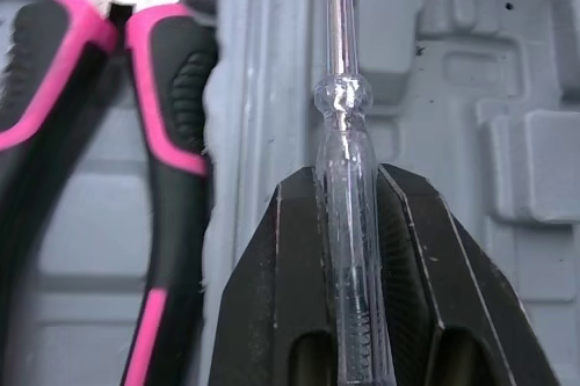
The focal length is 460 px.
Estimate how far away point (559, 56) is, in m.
0.137
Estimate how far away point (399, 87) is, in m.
0.124
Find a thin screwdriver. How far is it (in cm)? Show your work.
Location: (343, 160)
Endpoints: (317, 161), (375, 156)
Apparent size = sqrt((375 - 317)^2 + (161 - 156)^2) = 58 px
Actual size: about 1.3 cm
Distance from the camera = focal length * actual size / apparent size = 460 * 1.3 / 58 = 10.3 cm
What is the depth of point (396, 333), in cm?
7.2
